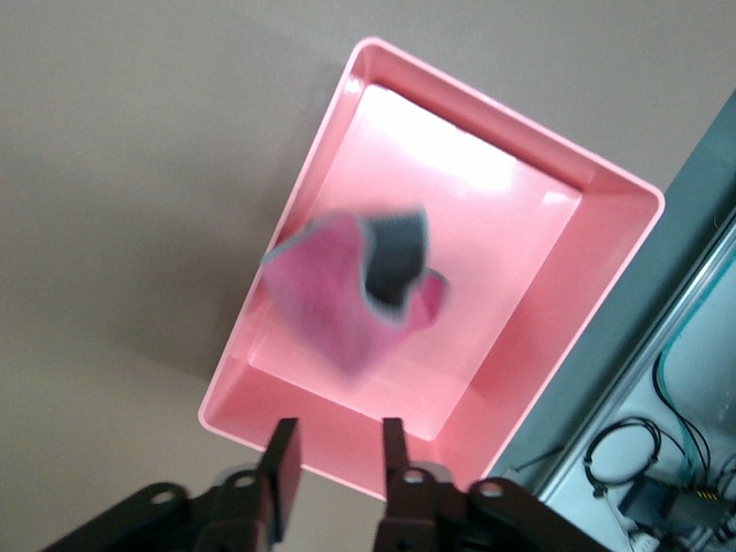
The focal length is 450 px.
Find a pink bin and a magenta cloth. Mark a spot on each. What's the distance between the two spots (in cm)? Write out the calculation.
Pink bin: pixel (553, 299), depth ≈ 37.8 cm
Magenta cloth: pixel (345, 286), depth ≈ 30.8 cm
Difference across the image ≈ 17.3 cm
Depth difference = 37.8 - 30.8 = 7.0 cm
Distance = √(difference across the image² + depth difference²) = √(17.3² + 7.0²) = 18.7 cm
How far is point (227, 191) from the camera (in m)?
0.402
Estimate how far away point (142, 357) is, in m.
0.448
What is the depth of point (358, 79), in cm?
33.1
